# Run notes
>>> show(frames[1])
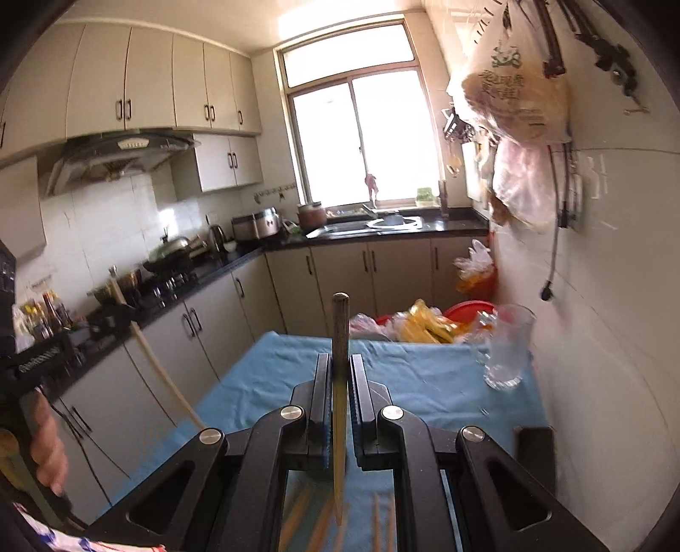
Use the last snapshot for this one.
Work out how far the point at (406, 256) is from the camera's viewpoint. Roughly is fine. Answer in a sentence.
It's about 5 ft away.

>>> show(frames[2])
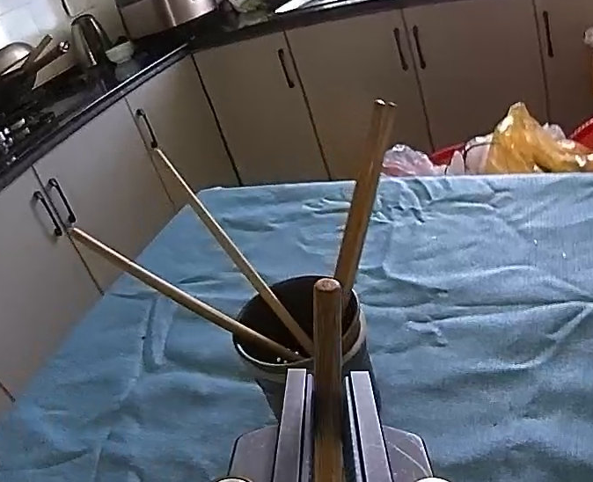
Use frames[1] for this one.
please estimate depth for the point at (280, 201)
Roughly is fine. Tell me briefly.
Looks like 7 ft.

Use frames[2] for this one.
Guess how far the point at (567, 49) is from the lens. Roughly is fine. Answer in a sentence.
The point at (567, 49) sits about 4 ft away.

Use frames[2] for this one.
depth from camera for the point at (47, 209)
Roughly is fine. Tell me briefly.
Estimated at 4 ft.

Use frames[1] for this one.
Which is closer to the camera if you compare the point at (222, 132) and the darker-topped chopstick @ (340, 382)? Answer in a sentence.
It's the darker-topped chopstick @ (340, 382).

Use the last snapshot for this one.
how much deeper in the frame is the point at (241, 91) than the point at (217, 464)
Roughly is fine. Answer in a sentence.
The point at (241, 91) is farther by 4 ft.

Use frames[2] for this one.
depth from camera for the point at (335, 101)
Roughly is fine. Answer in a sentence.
It's roughly 5 ft from the lens.

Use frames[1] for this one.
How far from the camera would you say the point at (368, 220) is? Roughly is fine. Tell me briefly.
Depth: 6 ft.

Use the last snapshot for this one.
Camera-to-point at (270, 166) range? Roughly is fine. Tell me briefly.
6 ft from the camera.

